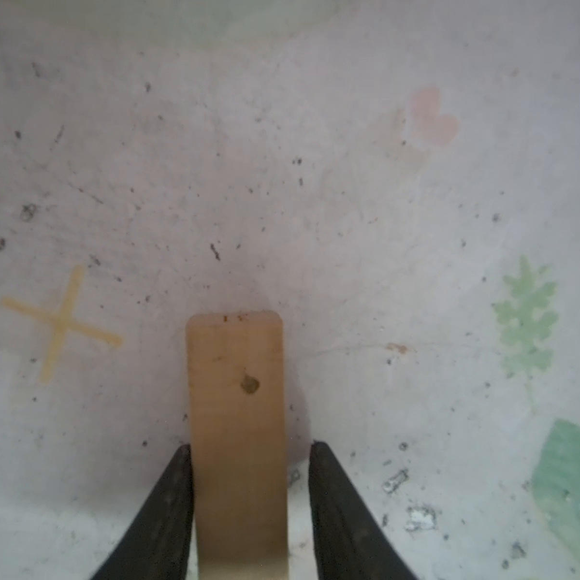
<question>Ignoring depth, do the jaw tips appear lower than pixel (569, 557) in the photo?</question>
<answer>No.</answer>
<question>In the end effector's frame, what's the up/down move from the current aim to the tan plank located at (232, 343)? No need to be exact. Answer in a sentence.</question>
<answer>In the gripper's frame, the tan plank sits relative to its pointing line, up or down, at 0.04 m up.</answer>
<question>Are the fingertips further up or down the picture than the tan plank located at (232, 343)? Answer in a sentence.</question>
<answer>The fingertips are further down in the picture.</answer>
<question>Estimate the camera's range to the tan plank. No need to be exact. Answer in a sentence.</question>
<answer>Looking through the camera, the tan plank is about 0.08 m away.</answer>
